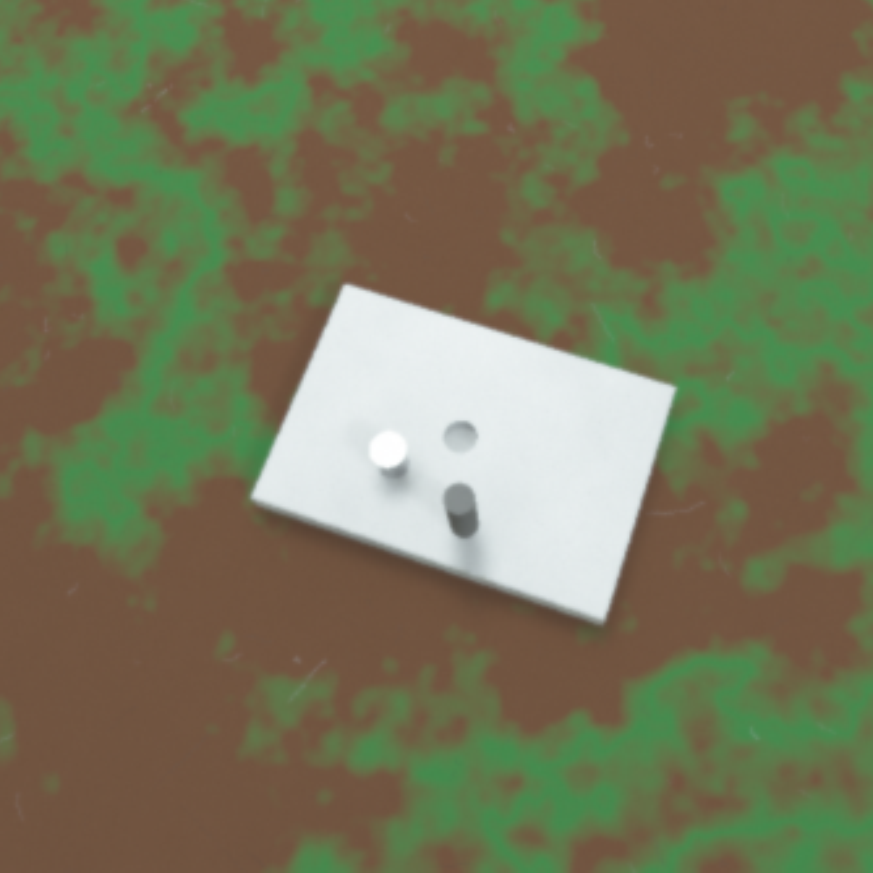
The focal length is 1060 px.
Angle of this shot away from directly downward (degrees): 18
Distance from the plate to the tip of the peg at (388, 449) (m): 0.01
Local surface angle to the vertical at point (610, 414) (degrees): 90
